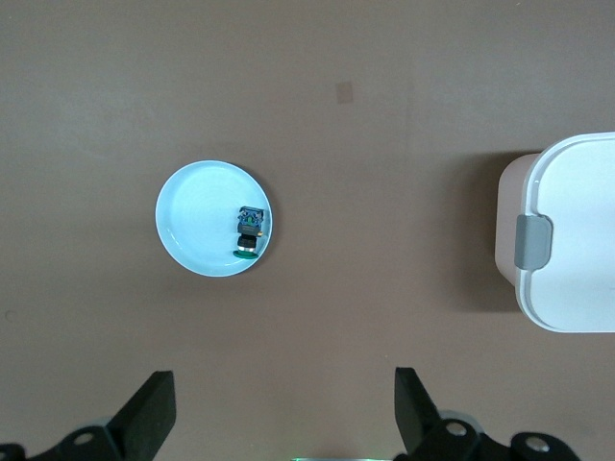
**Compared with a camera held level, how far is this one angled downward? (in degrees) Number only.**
78

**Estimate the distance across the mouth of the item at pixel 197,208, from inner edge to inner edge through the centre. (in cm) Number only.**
17

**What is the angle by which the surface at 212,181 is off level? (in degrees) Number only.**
2

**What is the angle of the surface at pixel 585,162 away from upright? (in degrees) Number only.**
89

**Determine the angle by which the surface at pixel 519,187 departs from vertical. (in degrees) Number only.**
11

